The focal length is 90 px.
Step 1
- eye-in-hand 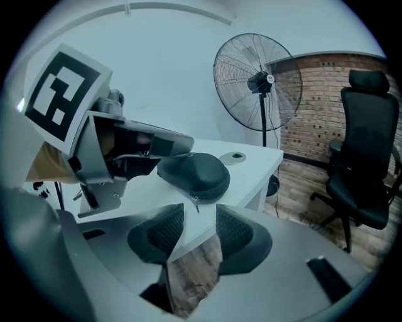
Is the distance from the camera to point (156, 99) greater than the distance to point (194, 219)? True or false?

True

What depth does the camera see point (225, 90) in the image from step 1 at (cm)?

56.2 centimeters

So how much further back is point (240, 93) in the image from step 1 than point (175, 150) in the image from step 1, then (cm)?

49.4 centimeters

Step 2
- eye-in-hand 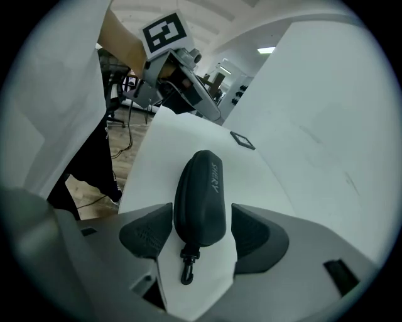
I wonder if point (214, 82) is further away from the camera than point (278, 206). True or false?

True

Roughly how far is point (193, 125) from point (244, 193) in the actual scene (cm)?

30.7 centimeters

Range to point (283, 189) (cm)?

37.0 centimeters

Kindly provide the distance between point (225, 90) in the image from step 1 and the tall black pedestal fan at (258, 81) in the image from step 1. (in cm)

27.3 centimeters

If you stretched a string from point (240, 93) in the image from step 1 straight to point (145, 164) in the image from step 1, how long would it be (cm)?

79.9 centimeters

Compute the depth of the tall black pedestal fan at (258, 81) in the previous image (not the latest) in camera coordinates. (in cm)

52.1 centimeters

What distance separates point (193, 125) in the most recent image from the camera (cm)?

37.8 centimeters

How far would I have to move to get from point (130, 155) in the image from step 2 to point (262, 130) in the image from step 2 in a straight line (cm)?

126.4 centimeters

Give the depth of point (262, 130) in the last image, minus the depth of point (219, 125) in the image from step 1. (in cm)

-25.6 centimeters

